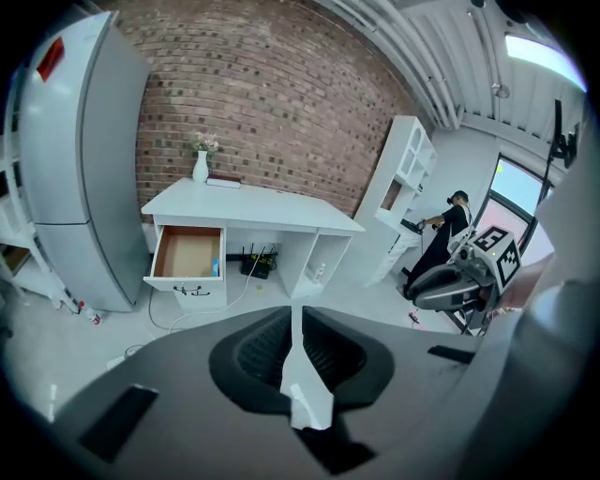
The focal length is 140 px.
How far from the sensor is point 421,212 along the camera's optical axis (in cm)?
192.5

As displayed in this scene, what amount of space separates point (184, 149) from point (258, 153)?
556mm

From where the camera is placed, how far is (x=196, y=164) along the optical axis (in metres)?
0.772

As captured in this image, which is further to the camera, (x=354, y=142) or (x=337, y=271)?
(x=337, y=271)

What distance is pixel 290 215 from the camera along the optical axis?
80.4 centimetres

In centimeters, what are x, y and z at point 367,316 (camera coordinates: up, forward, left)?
(-80.7, 126.6, -69.8)

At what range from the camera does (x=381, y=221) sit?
146.8 centimetres

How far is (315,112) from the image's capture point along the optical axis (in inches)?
38.69

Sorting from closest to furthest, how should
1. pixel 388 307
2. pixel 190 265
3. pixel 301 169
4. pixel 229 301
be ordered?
pixel 190 265, pixel 229 301, pixel 301 169, pixel 388 307

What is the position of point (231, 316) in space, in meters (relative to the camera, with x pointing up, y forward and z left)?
(-0.580, 0.909, 0.501)

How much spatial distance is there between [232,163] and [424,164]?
94.05 inches

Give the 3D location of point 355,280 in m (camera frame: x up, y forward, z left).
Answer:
(-0.554, 1.711, -0.718)

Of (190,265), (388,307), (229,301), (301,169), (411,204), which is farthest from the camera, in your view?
(411,204)

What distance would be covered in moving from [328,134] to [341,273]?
5.170 feet

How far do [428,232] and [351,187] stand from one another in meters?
1.605

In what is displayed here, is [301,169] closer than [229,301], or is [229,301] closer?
[229,301]

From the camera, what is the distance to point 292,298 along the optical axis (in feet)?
4.019

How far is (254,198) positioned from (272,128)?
1.993ft

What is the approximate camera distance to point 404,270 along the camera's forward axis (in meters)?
2.148

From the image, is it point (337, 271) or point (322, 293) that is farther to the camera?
point (337, 271)

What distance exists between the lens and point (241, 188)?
960mm

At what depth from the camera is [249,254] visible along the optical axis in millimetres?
1408

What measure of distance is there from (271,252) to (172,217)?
3.339ft
